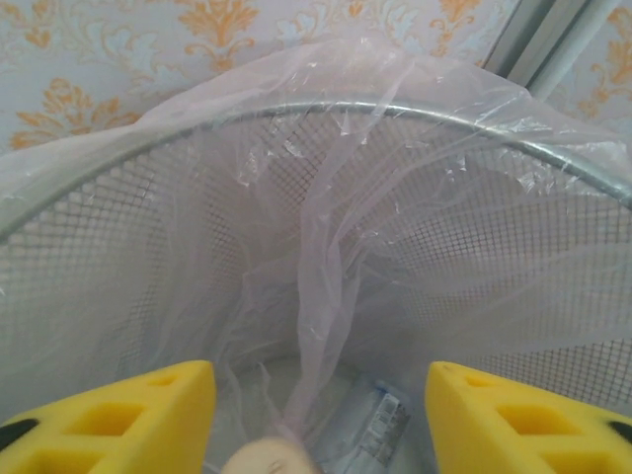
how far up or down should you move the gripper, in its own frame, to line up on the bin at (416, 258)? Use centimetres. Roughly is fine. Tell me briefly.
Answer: Move 3 cm down.
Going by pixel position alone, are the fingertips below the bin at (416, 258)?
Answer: Yes.
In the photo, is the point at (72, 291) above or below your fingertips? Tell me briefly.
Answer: In the photo, the point at (72, 291) is above the fingertips.
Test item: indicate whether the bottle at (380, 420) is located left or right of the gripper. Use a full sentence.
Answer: In this image, the bottle at (380, 420) sits on the gripper's right.
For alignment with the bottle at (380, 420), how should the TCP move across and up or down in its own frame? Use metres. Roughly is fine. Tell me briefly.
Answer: Shift 0.05 m to the right and 0.18 m down.
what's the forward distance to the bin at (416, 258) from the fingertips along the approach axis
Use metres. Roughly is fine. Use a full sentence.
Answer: The remaining forward travel before the fingers are even with the bin at (416, 258) is 0.11 m.
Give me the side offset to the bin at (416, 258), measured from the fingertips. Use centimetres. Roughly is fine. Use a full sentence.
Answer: The horizontal offset in the image from the tool tip to the bin at (416, 258) is 5 cm to the right.
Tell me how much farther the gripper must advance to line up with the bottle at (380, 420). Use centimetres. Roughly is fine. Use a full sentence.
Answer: The approach depth from the fingertips to the bottle at (380, 420) is about 13 cm.
